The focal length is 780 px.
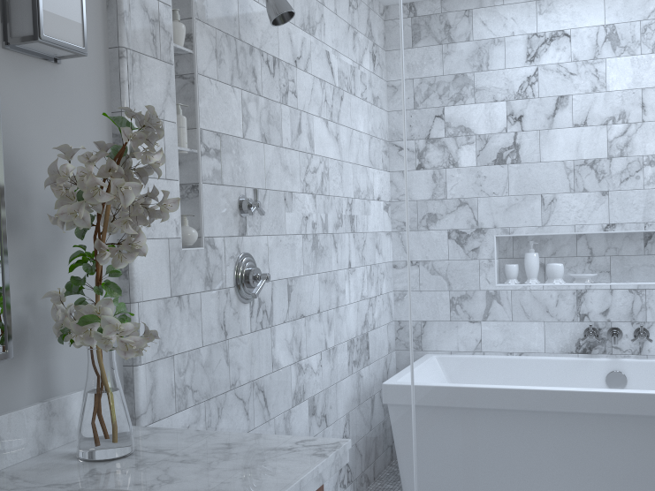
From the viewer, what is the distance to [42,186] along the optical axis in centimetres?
175

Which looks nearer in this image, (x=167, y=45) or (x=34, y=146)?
(x=34, y=146)

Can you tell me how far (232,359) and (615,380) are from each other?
8.32 feet

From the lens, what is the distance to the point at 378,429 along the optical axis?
549 centimetres

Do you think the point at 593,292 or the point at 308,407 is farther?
the point at 593,292

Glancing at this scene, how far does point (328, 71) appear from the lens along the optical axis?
243 inches

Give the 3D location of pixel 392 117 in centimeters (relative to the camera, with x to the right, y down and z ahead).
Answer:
(55, -108, 663)

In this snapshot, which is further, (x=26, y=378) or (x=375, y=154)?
(x=375, y=154)

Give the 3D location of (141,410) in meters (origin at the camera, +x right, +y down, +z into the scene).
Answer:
(-0.48, 0.42, 2.01)

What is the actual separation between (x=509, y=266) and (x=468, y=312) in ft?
1.52

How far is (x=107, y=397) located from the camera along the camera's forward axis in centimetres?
163

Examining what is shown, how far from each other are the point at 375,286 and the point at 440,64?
2056mm

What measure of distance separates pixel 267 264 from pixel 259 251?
0.34 feet

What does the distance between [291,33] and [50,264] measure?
460cm

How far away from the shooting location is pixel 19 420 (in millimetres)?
1634

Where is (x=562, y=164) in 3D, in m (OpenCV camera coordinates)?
(1.78, -0.61, 5.93)

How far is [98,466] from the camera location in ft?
5.18

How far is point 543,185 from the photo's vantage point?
233 inches

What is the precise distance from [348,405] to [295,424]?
54 cm

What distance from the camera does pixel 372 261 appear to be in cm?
593

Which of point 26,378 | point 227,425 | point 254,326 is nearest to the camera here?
point 26,378

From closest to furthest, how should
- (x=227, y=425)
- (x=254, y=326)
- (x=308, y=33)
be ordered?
(x=227, y=425) → (x=254, y=326) → (x=308, y=33)

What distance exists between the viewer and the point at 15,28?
165 centimetres
